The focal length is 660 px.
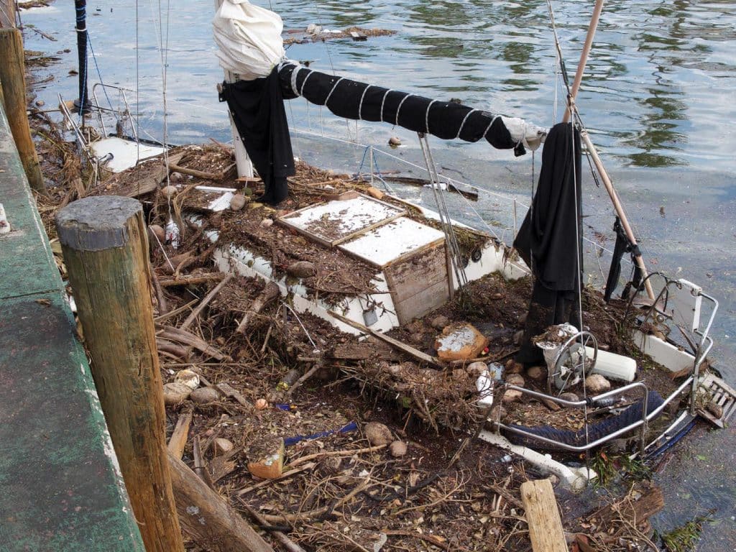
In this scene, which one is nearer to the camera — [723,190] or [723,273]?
[723,273]

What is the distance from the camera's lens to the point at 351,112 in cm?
773

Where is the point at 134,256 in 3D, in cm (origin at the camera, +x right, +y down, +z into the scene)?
(-92, -8, 262)

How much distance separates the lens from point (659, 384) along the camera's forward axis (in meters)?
6.95

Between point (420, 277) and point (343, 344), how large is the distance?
1.32 metres

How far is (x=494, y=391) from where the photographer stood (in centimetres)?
618

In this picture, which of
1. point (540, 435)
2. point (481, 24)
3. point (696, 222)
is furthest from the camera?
point (481, 24)

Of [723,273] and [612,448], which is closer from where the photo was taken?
[612,448]

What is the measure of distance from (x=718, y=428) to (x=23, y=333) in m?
6.68

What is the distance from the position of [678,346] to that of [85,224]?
704 centimetres

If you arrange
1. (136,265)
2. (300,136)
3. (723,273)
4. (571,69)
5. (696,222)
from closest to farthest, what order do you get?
1. (136,265)
2. (723,273)
3. (696,222)
4. (300,136)
5. (571,69)

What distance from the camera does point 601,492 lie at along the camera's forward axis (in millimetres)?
5848

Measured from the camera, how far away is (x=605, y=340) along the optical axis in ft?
24.2

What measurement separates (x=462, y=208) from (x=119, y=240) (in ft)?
35.2

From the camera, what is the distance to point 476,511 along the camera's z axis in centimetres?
539

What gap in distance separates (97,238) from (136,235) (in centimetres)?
16

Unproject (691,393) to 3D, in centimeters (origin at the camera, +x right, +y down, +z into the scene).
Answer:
(317, 115, 646)

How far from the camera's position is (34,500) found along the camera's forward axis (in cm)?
241

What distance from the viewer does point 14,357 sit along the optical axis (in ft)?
9.62

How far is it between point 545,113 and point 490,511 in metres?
15.6

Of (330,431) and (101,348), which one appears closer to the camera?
(101,348)

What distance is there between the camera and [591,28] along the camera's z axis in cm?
603

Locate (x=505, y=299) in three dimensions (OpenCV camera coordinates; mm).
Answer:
(1684, 286, 8078)
